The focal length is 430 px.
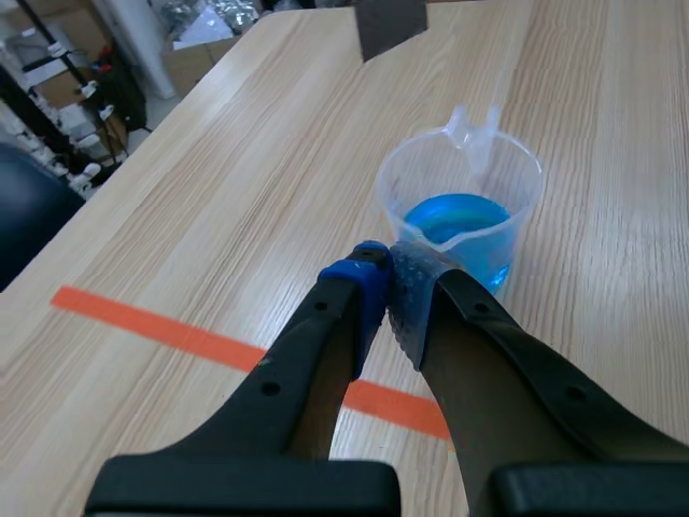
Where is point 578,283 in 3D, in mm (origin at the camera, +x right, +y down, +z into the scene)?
(156, 12, 285)

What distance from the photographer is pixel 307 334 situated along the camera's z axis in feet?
0.27

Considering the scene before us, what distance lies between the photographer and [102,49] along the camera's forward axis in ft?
6.92

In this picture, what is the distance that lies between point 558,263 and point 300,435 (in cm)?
28.2

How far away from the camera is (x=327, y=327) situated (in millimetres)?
84

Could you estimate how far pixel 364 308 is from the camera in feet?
0.35

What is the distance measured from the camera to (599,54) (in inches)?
17.28

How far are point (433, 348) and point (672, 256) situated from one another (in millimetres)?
265

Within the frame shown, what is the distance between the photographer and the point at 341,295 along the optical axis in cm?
9.6

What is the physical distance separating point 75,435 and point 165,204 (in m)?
0.23

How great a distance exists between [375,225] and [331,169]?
91 mm

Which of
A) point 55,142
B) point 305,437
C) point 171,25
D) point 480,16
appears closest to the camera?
point 305,437

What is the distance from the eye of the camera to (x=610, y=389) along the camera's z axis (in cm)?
24.0

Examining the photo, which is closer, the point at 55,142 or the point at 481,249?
the point at 481,249

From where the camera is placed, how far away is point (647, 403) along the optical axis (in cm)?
23.2

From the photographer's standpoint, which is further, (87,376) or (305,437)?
(87,376)

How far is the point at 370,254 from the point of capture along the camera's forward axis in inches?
4.76

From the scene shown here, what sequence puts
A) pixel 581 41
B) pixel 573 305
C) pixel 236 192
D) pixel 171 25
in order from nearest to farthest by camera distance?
pixel 573 305 < pixel 236 192 < pixel 581 41 < pixel 171 25

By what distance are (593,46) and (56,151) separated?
183.5 centimetres

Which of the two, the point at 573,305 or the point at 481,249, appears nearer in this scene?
the point at 481,249

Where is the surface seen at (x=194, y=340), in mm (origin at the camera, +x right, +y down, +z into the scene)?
(-117, 57, 321)

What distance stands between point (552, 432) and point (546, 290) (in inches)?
9.74

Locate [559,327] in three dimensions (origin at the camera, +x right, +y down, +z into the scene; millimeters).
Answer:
(135, 39, 269)
